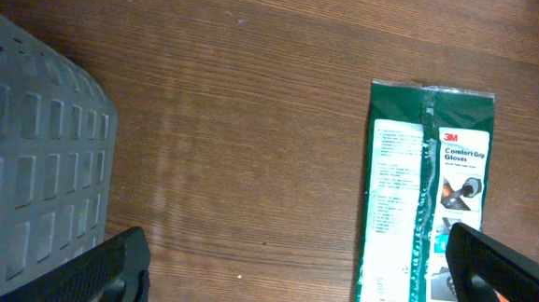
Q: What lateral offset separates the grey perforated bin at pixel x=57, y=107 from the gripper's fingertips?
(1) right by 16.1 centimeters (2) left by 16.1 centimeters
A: 2
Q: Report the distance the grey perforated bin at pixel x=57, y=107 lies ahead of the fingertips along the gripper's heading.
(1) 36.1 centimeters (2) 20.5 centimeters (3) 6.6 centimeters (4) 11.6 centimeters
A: 4
